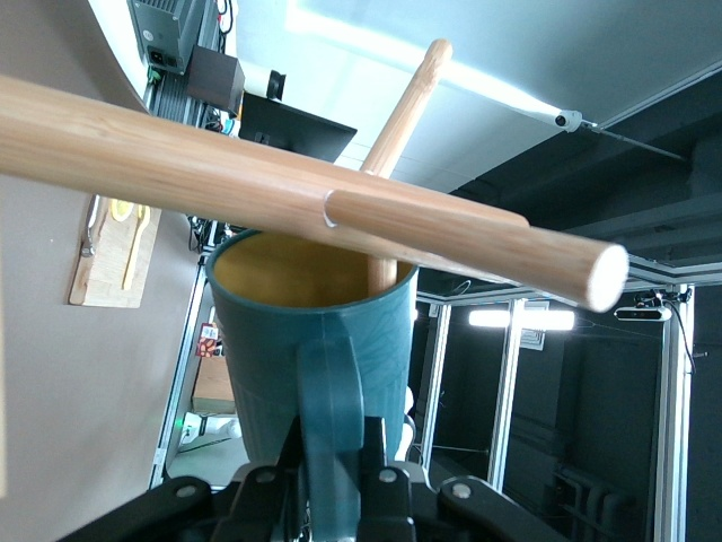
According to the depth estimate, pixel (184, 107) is 74.4cm from the camera.
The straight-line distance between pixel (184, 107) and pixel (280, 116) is 46.8cm.
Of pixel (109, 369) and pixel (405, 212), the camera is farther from pixel (109, 369).
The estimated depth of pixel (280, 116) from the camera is 118.2cm.
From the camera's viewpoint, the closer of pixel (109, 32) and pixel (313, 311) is pixel (313, 311).
